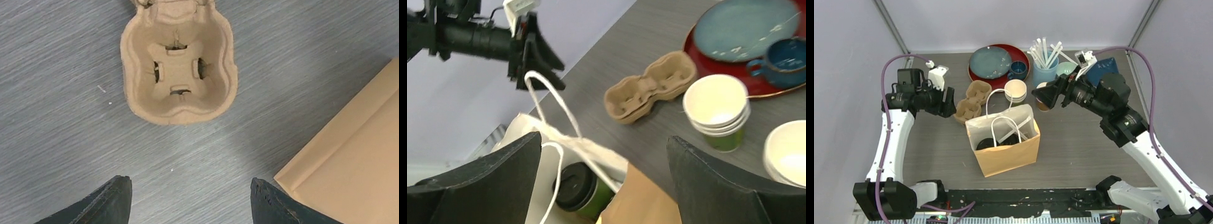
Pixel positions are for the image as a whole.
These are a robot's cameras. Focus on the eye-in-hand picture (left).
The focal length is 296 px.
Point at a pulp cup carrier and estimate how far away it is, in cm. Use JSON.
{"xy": [175, 63], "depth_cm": 30.5}
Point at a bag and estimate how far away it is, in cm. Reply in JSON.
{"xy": [376, 176], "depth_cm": 23.4}
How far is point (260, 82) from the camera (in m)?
0.343
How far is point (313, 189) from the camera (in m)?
0.285
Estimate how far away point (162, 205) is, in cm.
34.7
